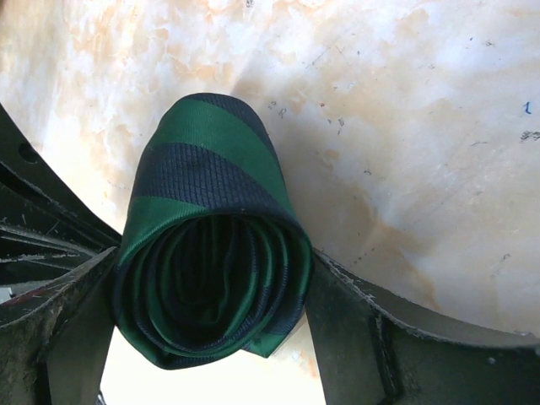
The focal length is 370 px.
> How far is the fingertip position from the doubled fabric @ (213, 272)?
1.6 cm
